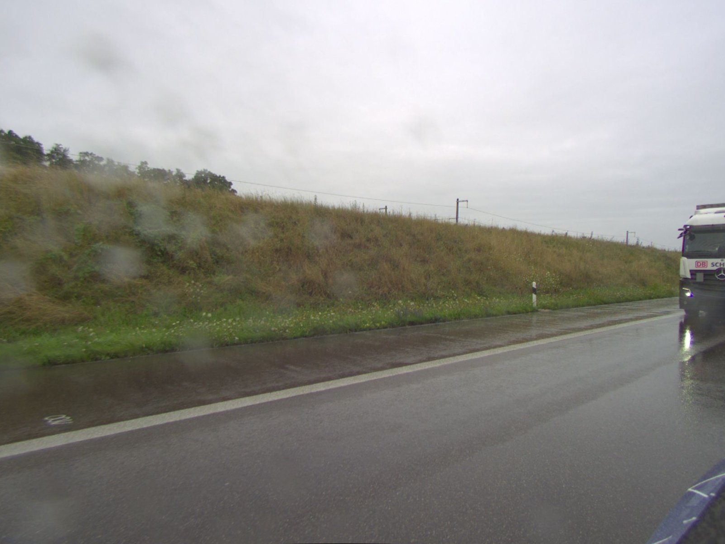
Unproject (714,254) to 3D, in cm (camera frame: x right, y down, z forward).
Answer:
(1178, -59, 1561)

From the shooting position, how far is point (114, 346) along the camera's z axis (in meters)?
7.63

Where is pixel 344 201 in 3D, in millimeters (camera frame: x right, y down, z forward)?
(-899, -3353, 22026)

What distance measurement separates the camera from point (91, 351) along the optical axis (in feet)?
24.0

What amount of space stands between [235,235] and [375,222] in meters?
8.91

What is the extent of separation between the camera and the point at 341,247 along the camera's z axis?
1854 centimetres

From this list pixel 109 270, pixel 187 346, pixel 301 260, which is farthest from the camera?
pixel 301 260

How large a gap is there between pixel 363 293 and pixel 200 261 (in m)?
5.64

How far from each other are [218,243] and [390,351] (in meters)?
8.59

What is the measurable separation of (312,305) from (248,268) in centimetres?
241

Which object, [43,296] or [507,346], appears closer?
[507,346]

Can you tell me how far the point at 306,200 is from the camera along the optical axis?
21122 mm

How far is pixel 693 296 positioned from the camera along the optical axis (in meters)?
16.1

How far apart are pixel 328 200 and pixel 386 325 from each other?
1116cm

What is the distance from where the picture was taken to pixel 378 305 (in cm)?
1335

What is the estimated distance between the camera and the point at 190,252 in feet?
44.6

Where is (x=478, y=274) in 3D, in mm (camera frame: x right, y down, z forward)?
(5488, 97, 21572)

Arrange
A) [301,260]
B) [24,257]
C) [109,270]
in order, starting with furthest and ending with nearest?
[301,260]
[109,270]
[24,257]

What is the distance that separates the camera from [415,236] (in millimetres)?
23196

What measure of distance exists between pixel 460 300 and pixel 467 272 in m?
4.88

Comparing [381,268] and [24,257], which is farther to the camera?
[381,268]

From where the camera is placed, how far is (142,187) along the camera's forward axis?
15.2 meters

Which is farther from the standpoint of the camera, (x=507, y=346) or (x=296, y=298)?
(x=296, y=298)
